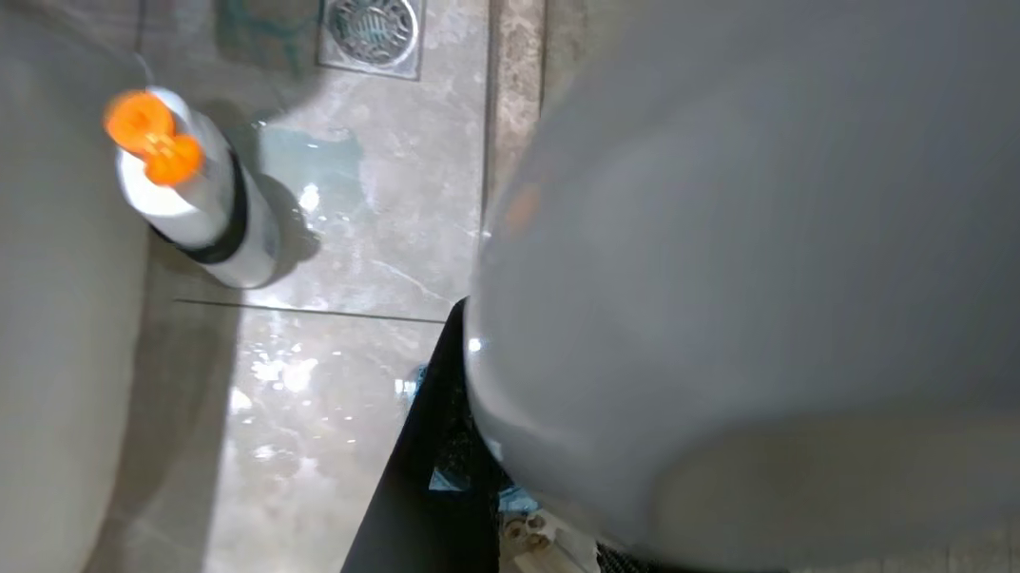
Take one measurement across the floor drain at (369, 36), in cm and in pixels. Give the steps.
Real span ≈ 10.0 cm
Edge pixels: (321, 34), (420, 40)
Span in the image = sqrt((420 - 321)^2 + (40 - 34)^2) = 99 px
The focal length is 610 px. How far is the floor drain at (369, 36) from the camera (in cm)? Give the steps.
Depth = focal length * real span / span in the image = 610 * 10.0 / 99 = 61.6 cm
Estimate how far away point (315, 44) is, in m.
0.604
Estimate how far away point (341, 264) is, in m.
0.590
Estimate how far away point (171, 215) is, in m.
0.341
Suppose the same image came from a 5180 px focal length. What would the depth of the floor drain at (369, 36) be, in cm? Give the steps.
Depth = focal length * real span / span in the image = 5180 * 10.0 / 99 = 523.2 cm
